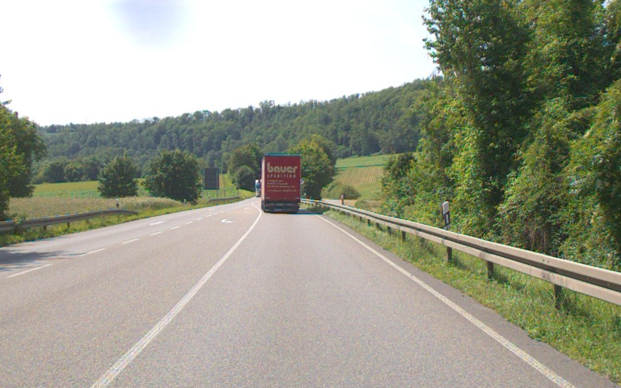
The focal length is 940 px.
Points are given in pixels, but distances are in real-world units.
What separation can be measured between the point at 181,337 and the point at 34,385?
264 centimetres

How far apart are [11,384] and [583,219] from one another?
1959cm

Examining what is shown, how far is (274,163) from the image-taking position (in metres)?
65.1

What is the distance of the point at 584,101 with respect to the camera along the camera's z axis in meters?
28.5

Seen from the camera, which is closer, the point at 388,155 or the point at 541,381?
the point at 541,381

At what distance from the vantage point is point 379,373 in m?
8.01

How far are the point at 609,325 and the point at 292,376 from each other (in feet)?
12.2

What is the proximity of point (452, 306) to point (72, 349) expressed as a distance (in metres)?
5.59

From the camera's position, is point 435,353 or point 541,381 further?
point 435,353

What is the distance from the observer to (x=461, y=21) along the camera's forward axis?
1193 inches

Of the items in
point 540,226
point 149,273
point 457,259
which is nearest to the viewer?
point 149,273

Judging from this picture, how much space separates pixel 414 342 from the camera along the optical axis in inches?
387

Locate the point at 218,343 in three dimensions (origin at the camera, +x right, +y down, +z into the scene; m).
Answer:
(-0.94, 1.45, 9.61)

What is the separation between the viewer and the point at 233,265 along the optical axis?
1958 centimetres

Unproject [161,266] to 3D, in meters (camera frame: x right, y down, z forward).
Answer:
(-3.05, 1.42, 19.38)

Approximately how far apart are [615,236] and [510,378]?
1484cm

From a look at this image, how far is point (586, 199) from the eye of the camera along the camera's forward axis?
971 inches

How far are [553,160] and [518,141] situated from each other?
3.23 meters

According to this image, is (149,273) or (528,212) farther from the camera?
(528,212)

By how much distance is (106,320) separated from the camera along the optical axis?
11.3 meters

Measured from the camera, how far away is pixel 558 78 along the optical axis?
29.0 meters

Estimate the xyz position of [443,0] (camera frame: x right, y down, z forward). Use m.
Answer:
(4.29, -5.93, 30.20)

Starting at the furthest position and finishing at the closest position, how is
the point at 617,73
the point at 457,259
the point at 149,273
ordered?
the point at 617,73 → the point at 457,259 → the point at 149,273
